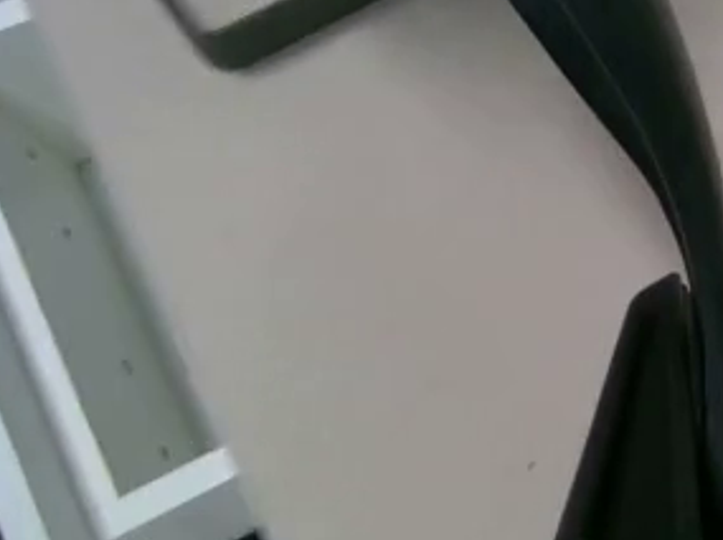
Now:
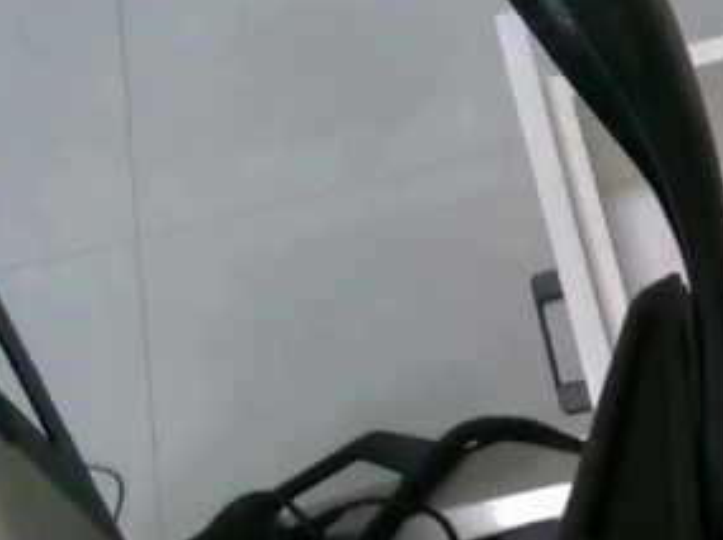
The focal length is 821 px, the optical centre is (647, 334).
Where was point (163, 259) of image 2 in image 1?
out of view
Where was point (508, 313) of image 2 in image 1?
hidden
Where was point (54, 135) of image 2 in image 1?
out of view
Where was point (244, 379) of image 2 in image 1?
out of view
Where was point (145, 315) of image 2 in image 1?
out of view
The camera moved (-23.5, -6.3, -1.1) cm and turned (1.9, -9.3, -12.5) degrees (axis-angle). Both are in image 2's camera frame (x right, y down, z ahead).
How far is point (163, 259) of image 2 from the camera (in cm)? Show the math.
Match in image 1: out of view, so can't triangulate
Depth ≈ 107.5 cm
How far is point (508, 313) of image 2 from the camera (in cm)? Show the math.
Match in image 1: hidden, so can't triangulate
Depth ≈ 102.0 cm
